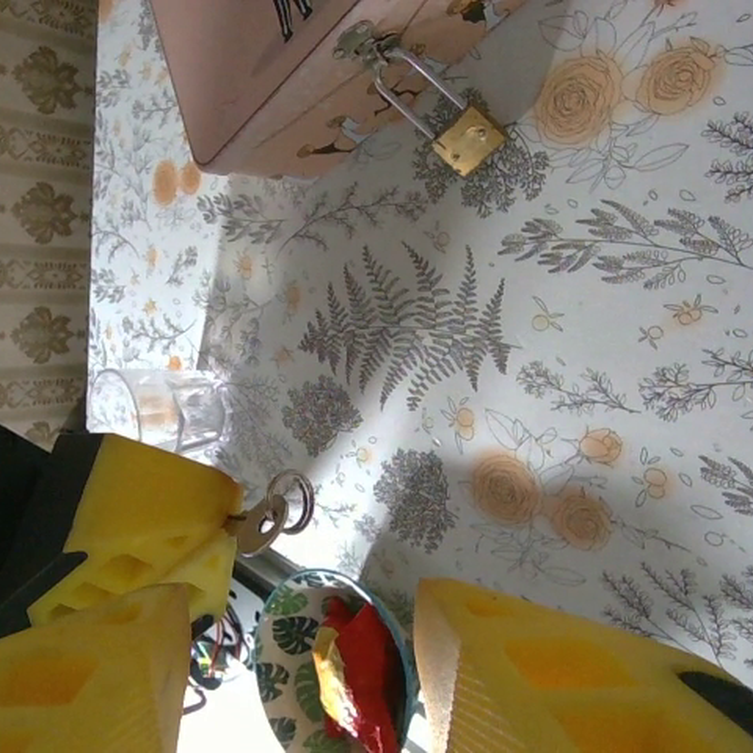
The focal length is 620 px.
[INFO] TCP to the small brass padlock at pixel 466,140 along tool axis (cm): 25.5
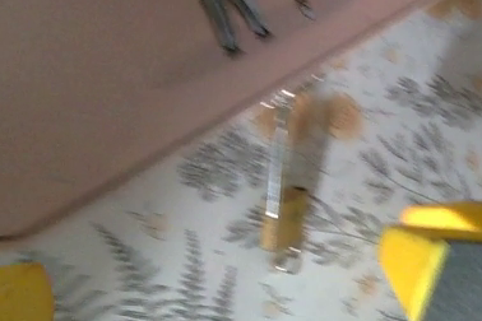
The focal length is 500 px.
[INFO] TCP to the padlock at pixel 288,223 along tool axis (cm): 14.0
